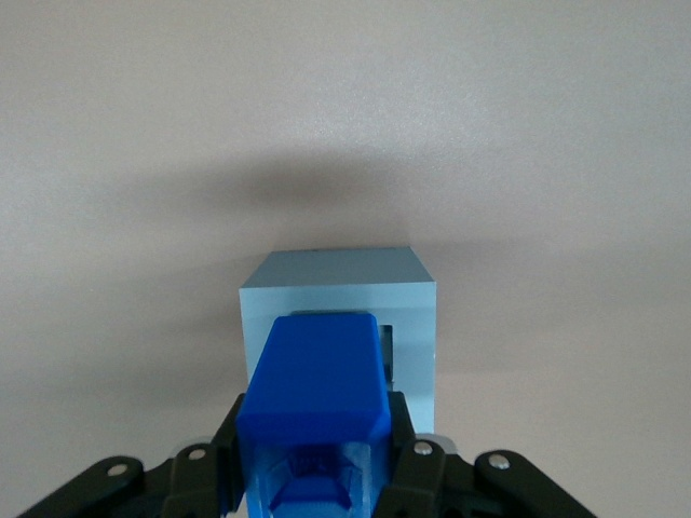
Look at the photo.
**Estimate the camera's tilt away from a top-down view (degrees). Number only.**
12

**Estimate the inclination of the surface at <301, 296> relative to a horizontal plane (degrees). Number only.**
3

